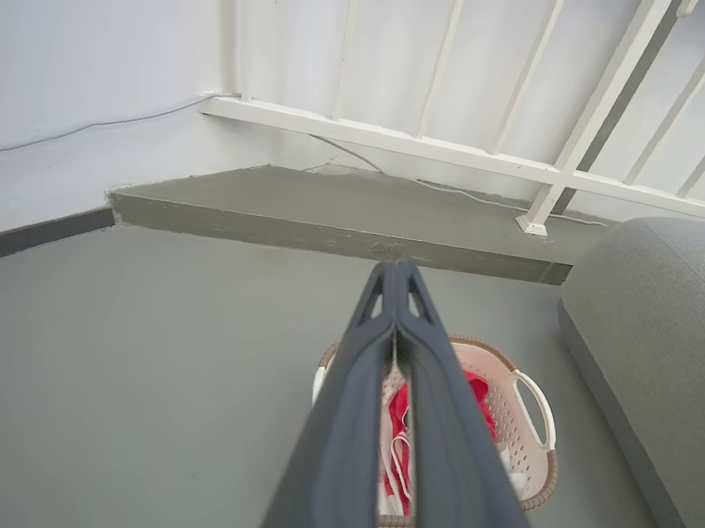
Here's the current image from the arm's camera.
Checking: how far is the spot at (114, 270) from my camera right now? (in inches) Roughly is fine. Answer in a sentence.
The spot at (114, 270) lies at roughly 27 inches from the camera.
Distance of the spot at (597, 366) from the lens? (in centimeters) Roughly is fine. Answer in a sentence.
From the viewpoint of this photo, the spot at (597, 366) is 58 centimeters away.
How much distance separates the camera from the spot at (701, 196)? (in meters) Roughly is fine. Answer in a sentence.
Looking through the camera, the spot at (701, 196) is about 0.92 meters away.
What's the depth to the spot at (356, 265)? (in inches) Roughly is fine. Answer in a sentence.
The camera sees the spot at (356, 265) at a depth of 33 inches.
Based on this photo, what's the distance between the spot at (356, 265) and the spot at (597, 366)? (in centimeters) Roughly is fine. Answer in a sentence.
The 3D distance between the spot at (356, 265) and the spot at (597, 366) comes to 51 centimeters.
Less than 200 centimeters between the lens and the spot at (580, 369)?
yep
